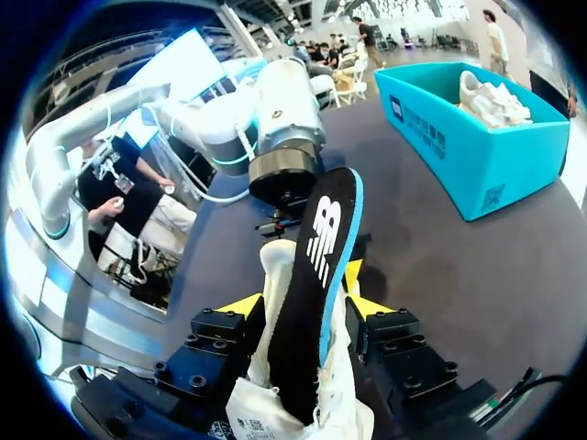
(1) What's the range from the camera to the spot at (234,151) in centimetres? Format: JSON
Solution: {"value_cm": 30.3}
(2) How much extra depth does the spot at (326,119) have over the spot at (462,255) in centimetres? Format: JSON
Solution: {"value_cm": 39.9}
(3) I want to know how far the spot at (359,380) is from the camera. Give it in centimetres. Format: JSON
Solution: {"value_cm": 15.4}
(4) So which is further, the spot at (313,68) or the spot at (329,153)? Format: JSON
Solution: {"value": "spot at (313,68)"}
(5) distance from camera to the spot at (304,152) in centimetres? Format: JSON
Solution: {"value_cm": 17.5}
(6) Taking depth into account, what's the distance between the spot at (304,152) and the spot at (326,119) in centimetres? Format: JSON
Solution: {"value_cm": 50.3}
